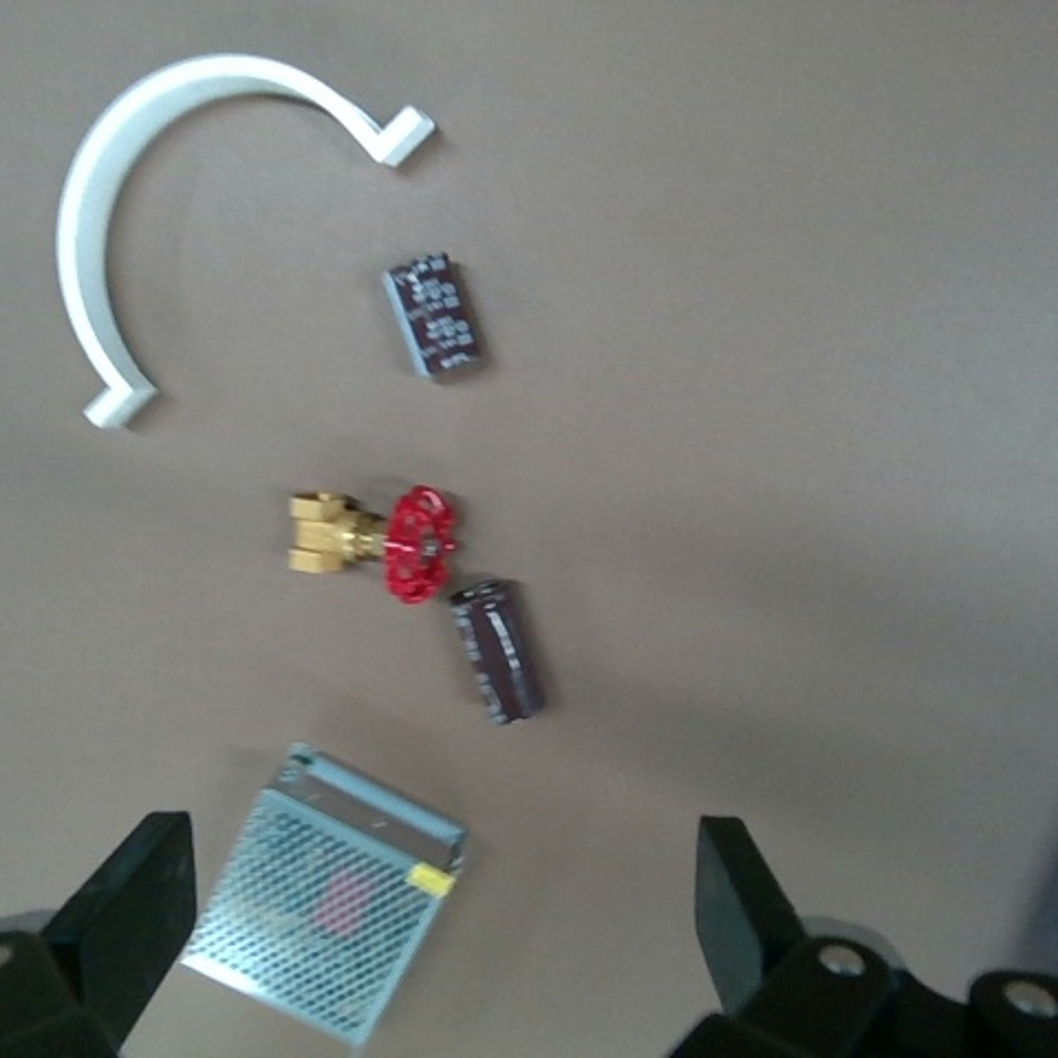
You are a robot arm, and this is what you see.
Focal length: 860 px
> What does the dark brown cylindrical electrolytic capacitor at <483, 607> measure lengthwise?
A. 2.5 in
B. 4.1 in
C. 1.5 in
A
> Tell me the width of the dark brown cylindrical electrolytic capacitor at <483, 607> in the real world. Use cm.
2.8 cm.
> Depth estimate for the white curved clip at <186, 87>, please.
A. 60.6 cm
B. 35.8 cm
B
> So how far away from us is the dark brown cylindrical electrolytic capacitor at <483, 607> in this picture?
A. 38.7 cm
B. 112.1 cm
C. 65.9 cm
A
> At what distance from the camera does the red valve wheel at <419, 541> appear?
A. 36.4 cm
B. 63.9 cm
A
